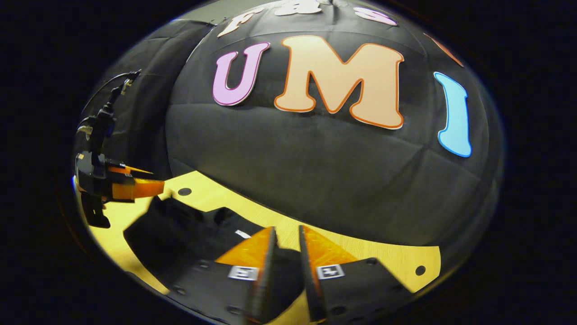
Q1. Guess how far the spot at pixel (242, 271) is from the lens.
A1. 2.6 inches.

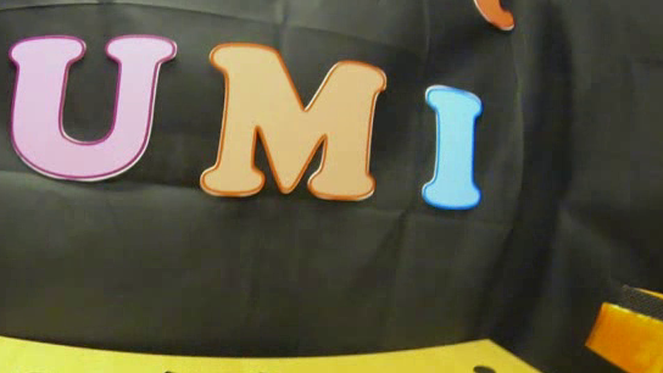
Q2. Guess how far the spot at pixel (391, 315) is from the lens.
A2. 30.9 inches.

